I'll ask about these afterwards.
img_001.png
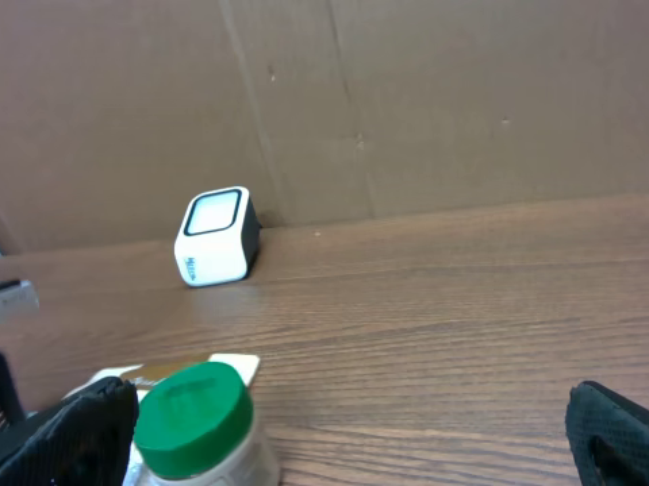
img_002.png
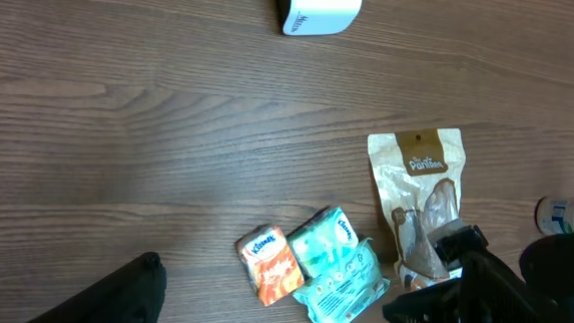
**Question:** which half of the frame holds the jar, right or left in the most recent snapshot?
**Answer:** Right

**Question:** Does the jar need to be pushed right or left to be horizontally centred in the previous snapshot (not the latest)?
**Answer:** Right

